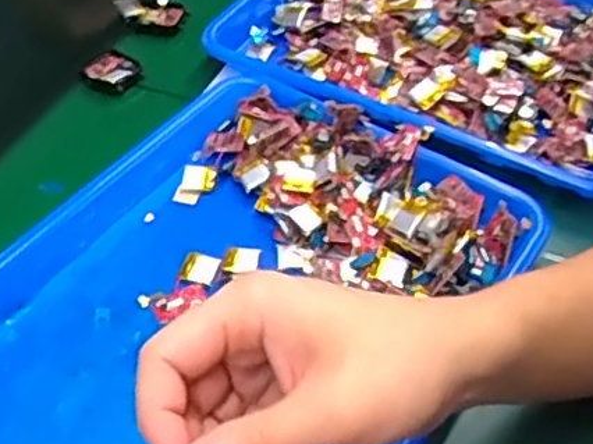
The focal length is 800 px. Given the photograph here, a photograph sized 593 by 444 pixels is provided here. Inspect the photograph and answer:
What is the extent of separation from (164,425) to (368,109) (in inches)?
12.29

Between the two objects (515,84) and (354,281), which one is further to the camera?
(515,84)

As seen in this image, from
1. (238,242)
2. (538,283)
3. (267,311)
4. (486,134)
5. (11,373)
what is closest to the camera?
(267,311)

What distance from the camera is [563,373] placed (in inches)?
13.98

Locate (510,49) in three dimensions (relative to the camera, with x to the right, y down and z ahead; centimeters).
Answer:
(15.8, -12.7, 57.8)

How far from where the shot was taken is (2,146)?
1449 mm

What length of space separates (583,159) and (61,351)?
1.161 feet

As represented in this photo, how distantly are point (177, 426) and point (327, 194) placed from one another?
0.752 ft

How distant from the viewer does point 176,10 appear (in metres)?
0.645

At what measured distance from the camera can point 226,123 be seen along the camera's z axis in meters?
0.546

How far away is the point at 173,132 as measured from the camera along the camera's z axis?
54.6 centimetres

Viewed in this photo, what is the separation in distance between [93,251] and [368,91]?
8.88 inches

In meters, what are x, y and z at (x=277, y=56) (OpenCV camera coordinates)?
(-0.014, -0.128, 0.610)

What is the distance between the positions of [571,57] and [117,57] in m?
0.345

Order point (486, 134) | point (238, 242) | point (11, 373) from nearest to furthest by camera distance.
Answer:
point (11, 373) → point (238, 242) → point (486, 134)

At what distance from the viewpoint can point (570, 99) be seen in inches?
21.97

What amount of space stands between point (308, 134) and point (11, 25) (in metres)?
0.986

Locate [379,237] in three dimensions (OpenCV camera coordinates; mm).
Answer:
(49, 9, 472)

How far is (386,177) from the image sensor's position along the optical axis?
49.7cm

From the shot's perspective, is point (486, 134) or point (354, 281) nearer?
point (354, 281)

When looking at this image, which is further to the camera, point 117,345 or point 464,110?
point 464,110

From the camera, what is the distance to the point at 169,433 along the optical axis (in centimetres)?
27.4

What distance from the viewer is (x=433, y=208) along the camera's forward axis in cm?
47.1
